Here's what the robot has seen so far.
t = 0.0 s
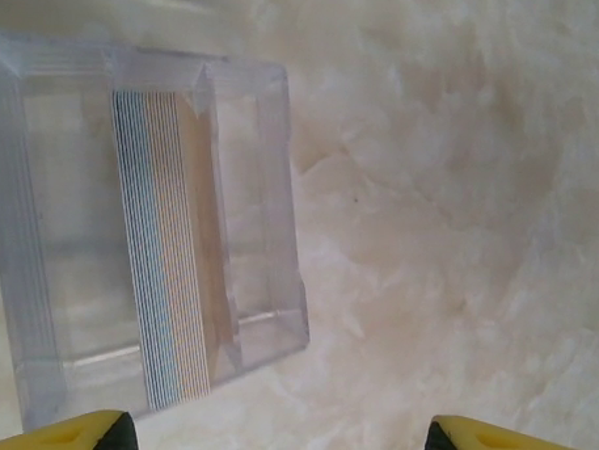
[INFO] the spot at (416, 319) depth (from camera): 29.3 cm
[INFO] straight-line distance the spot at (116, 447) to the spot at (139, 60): 15.6 cm
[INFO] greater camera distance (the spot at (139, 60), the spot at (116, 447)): the spot at (139, 60)
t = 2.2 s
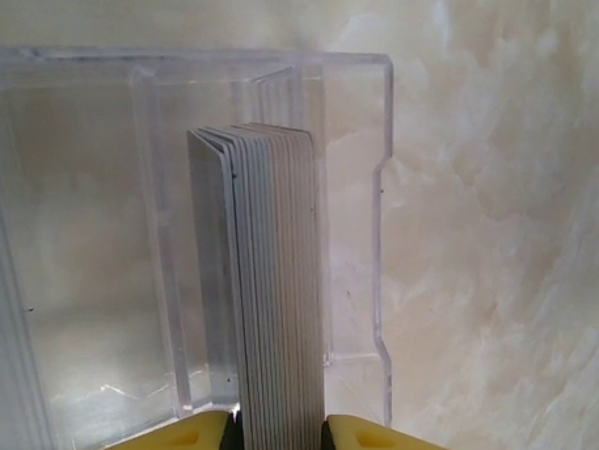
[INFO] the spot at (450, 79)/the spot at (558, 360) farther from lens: the spot at (558, 360)
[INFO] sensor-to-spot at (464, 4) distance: 20.7 cm
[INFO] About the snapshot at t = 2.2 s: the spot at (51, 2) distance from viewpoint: 11.6 cm
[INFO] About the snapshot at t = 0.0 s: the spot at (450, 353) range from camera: 31.2 cm
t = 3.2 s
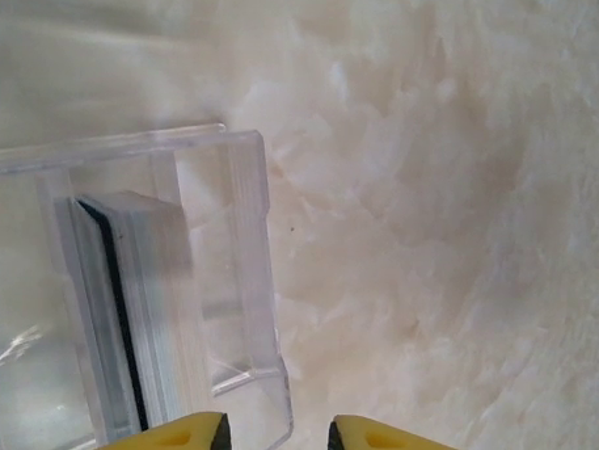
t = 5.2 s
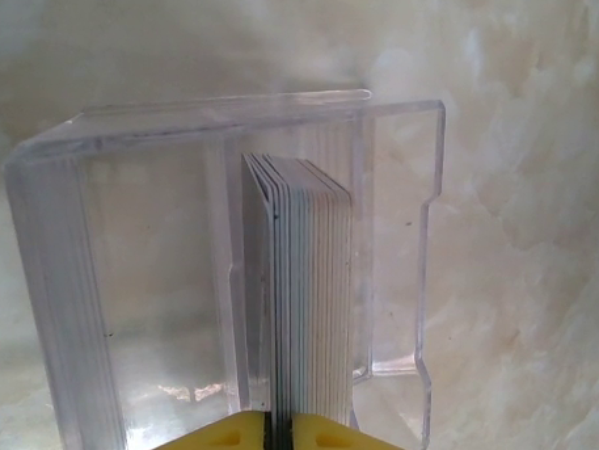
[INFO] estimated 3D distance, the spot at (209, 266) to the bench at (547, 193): 17.5 cm
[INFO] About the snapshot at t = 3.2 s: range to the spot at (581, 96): 38.7 cm
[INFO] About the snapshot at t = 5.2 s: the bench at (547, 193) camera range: 24.8 cm
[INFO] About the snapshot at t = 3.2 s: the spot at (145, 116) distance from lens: 17.6 cm
